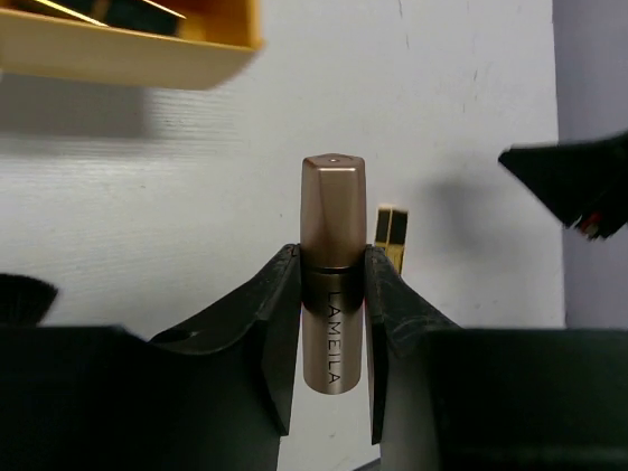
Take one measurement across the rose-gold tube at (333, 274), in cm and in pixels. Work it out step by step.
True span ≈ 8.1 cm
Edges: (333, 154), (333, 394)
Apparent span = 394 - 154 = 240 px
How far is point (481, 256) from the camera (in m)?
0.531
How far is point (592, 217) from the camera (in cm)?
31.9
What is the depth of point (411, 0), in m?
0.465
